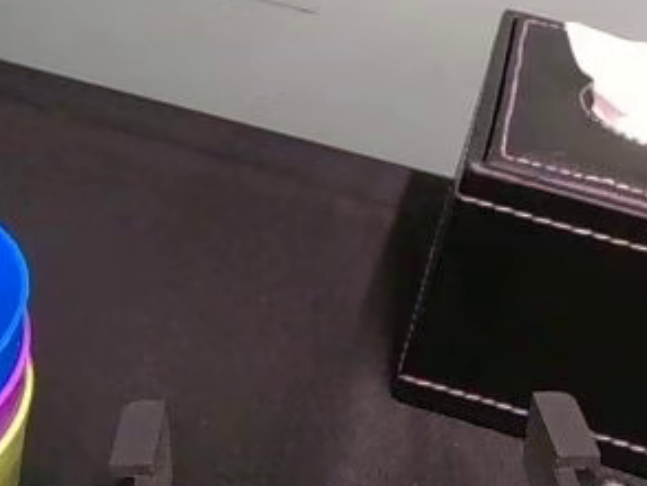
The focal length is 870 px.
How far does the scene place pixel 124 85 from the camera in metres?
0.726

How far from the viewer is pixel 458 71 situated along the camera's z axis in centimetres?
64.7

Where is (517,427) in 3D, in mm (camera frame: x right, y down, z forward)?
(63, 60, 288)

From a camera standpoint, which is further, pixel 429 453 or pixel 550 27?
pixel 550 27

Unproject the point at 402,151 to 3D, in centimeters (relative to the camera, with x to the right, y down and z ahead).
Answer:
(6.3, -7.4, 69.6)

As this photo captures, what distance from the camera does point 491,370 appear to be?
10.93 inches

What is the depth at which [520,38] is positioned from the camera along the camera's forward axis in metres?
0.314

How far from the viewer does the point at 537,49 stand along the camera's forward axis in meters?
0.309

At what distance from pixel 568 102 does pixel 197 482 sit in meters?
0.164

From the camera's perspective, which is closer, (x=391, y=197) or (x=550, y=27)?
(x=550, y=27)

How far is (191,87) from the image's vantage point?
711 millimetres

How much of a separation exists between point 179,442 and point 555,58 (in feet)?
0.594

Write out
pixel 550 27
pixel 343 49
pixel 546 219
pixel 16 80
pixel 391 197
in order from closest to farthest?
1. pixel 546 219
2. pixel 550 27
3. pixel 391 197
4. pixel 16 80
5. pixel 343 49

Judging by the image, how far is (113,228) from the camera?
341 mm

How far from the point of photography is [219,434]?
0.272m

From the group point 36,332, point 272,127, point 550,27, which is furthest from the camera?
point 272,127

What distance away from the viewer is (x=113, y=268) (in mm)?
324

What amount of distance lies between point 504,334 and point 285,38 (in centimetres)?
44.8

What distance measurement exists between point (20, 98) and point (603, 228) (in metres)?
0.282

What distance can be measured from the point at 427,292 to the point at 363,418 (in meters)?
0.050

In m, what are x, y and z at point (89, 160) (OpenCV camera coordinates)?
(-0.102, -0.036, 0.375)

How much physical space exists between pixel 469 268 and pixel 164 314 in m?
0.114
